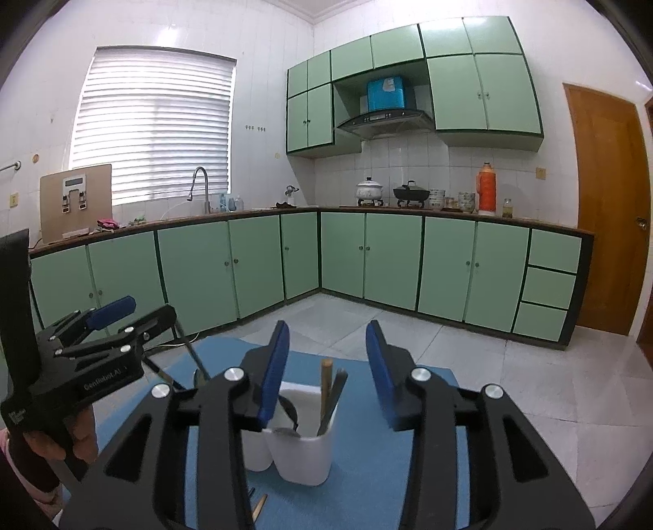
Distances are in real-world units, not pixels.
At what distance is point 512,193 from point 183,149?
8.636ft

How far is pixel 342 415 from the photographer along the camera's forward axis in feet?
1.16

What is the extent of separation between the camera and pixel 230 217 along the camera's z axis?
1511 mm

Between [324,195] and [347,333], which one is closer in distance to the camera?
[347,333]

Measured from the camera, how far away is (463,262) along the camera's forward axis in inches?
56.84

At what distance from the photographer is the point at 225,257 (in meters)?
1.53

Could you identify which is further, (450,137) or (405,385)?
(450,137)

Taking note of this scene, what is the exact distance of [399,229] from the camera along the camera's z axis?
1704 millimetres

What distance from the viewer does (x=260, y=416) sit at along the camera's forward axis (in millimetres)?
66

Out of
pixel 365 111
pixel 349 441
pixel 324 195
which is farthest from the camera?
pixel 324 195

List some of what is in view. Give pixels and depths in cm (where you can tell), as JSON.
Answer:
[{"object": "blue mat", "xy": [367, 489]}, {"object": "tiled floor", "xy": [510, 387]}, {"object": "white two-compartment holder", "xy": [302, 461], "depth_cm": 20.8}, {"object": "dark-handled utensil", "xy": [336, 398]}, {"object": "thin stick", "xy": [259, 508]}]

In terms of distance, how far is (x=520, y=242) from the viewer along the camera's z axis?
3.827 ft

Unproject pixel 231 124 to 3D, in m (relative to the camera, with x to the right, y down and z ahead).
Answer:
(-0.870, -1.293, 1.872)

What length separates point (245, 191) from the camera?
6.992ft

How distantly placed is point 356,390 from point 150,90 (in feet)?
7.63

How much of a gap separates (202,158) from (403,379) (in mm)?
2203

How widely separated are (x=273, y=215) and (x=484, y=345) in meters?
1.71

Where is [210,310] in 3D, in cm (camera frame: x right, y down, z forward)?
(-76.8, 27.9, 149.5)
